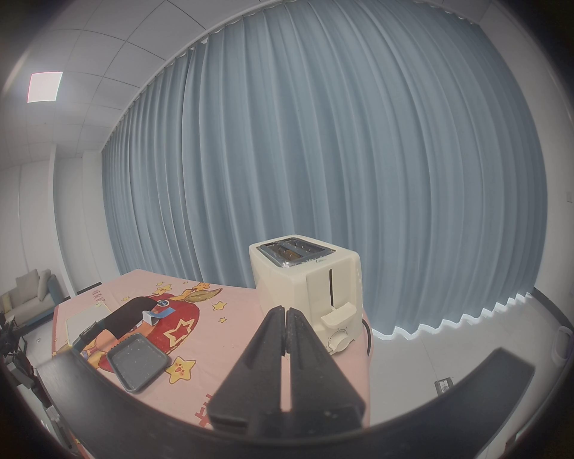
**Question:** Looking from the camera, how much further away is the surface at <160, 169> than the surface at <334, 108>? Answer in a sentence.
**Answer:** It's 43.5cm deeper.

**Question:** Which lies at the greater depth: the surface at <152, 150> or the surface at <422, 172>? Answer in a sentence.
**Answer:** The surface at <152, 150> lies farther out.

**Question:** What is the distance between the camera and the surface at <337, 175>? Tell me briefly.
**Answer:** Somewhere near 79.1cm.

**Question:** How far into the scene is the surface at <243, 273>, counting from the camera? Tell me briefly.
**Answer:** 107.5cm.

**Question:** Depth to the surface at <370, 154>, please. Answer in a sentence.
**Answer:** The surface at <370, 154> sits about 72.4cm away.

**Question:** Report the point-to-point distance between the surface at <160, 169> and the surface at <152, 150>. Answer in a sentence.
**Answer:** It's about 29.1cm.

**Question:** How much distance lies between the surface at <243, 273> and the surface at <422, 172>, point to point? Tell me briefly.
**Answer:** Close to 129.7cm.

